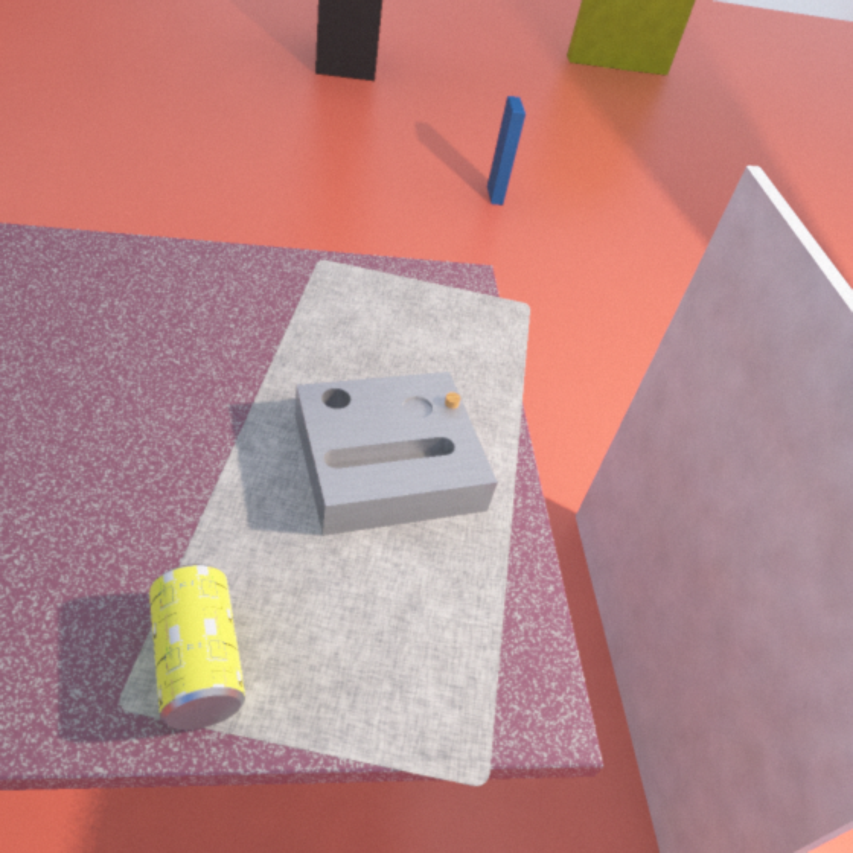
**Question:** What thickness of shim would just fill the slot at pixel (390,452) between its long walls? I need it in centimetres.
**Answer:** 2.7cm

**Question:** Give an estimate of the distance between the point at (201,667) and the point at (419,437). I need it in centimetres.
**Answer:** 33.2cm

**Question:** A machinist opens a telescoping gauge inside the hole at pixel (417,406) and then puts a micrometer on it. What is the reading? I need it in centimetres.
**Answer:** 3.4cm

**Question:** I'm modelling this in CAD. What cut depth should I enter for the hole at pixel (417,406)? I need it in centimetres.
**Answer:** 0.5cm

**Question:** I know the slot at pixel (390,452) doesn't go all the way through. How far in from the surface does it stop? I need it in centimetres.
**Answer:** 2.3cm

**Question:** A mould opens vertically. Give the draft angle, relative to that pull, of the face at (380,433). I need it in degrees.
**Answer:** 90°

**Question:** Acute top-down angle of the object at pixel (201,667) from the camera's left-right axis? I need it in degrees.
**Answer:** 72°

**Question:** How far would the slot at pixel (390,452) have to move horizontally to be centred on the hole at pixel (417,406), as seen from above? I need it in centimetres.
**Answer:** 7.7cm

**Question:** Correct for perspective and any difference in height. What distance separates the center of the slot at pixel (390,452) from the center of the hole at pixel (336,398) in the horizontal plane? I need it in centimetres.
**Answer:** 9.6cm

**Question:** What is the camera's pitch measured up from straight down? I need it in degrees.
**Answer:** 44°

